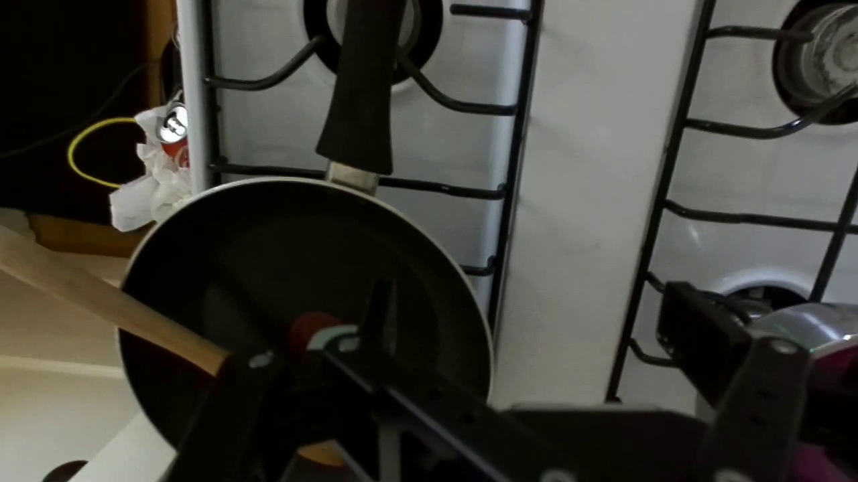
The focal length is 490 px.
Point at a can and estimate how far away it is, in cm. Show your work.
Location: (174, 122)
Endpoints: (171, 103), (173, 161)
Apparent span = sqrt((173 - 171)^2 + (161 - 103)^2) = 58 px
Actual span ≈ 6.9 cm
Depth = focal length * actual span / apparent span = 490 * 6.9 / 58 = 58.3 cm
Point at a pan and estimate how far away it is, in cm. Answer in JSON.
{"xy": [278, 248], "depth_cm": 35.8}
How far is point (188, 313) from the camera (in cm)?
36.7
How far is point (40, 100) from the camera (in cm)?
129.2
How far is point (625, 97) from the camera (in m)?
0.342
